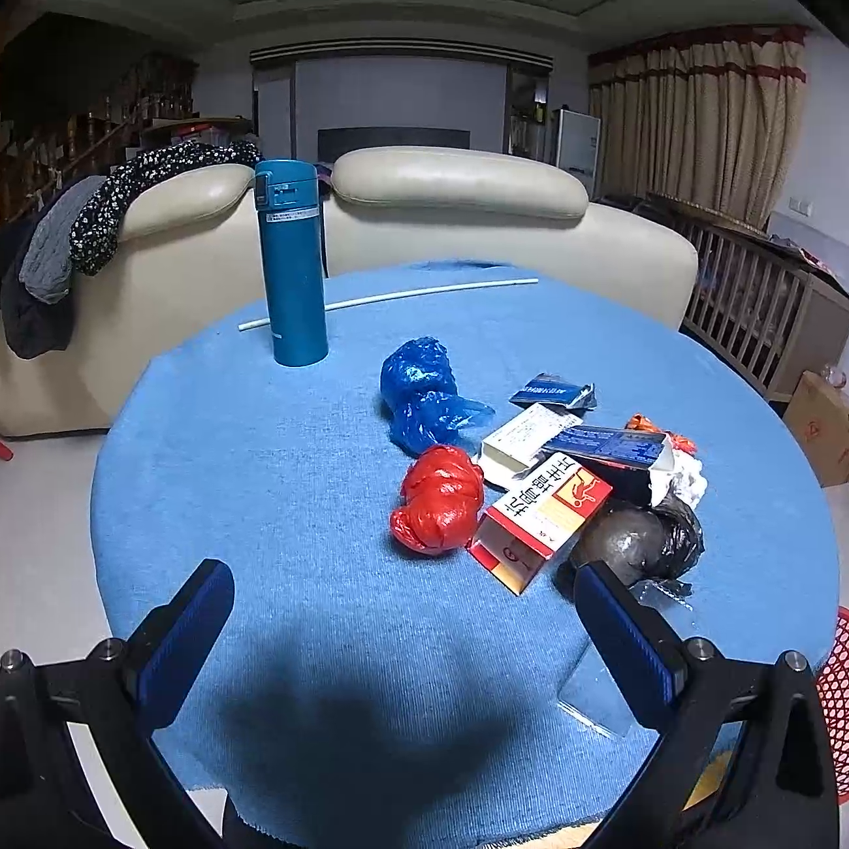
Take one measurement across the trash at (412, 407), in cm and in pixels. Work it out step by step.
Actual size ≈ 6.6 cm
Opposite edges: (390, 425), (453, 376)
Apparent size = √((453 - 390)² + (425 - 376)²) = 80 px
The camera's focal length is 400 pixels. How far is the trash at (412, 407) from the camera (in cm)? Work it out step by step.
Depth = focal length × actual size / apparent size = 400 × 6.6 / 80 = 33.0 cm
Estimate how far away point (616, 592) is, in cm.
8.7
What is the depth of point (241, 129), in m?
2.741
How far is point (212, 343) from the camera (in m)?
0.484
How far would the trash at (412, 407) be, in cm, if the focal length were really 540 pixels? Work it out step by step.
Depth = focal length × actual size / apparent size = 540 × 6.6 / 80 = 44.5 cm
